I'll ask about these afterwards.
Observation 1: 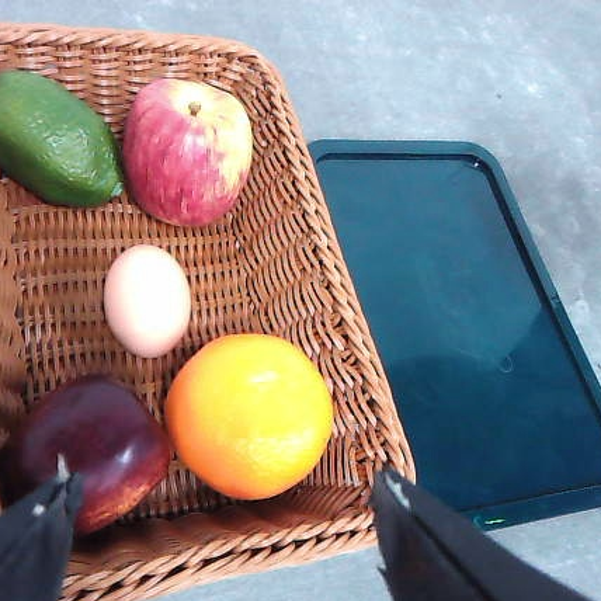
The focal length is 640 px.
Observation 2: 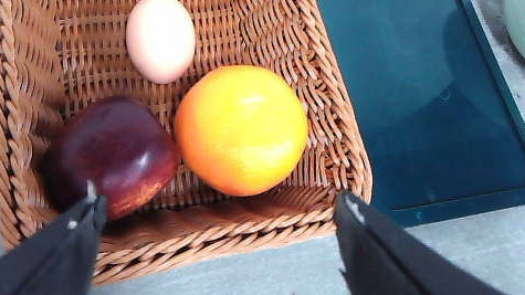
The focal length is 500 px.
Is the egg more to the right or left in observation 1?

Left.

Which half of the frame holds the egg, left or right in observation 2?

Left.

